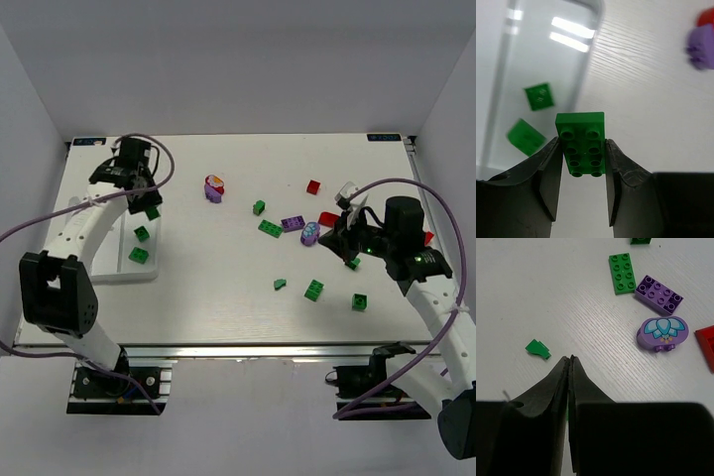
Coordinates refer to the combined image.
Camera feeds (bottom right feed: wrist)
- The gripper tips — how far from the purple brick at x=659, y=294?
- approx 235 mm
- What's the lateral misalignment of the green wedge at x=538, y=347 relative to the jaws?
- Maybe 53 mm to the left.
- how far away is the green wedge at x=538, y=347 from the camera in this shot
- Its depth is about 331 mm.
